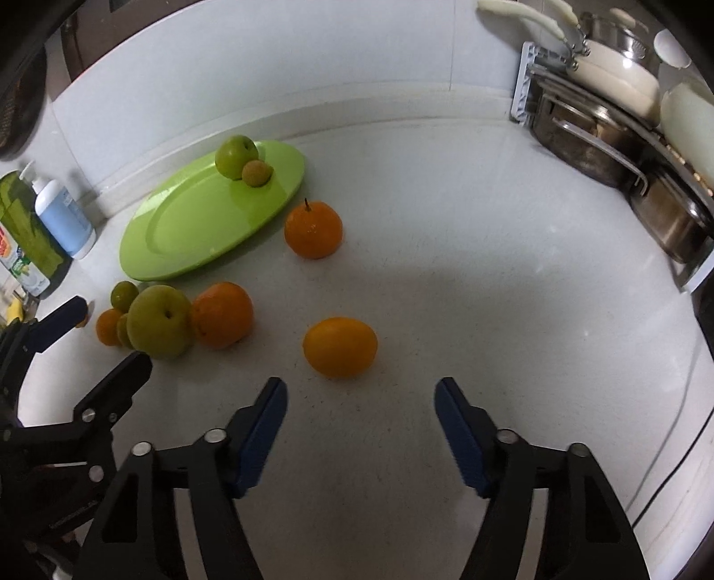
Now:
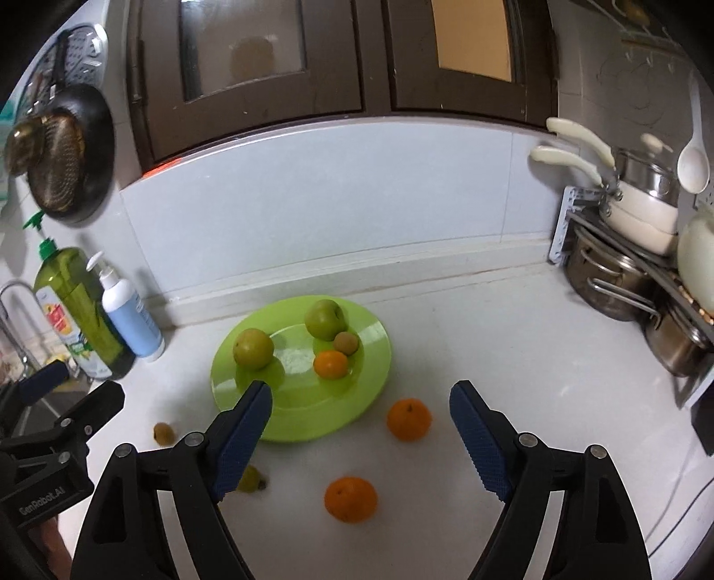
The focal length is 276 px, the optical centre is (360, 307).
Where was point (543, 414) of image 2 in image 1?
[506, 242]
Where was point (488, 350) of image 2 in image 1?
[429, 175]
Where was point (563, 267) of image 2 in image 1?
[529, 127]
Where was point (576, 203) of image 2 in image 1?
[538, 62]
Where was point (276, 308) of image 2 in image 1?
[194, 166]
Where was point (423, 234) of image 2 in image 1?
[354, 76]
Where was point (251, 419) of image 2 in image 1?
on the gripper
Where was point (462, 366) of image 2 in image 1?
[395, 187]
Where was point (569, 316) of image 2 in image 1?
[535, 163]
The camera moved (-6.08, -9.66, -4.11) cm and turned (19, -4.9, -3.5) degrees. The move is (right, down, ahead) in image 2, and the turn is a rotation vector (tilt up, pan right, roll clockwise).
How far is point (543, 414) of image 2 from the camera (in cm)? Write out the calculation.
In image 1: (506, 242)
Lens distortion: too large to triangulate
Estimated depth: about 23.7 cm
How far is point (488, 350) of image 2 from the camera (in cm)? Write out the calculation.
In image 1: (429, 175)
Lens distortion: too large to triangulate
Estimated depth: about 31.8 cm
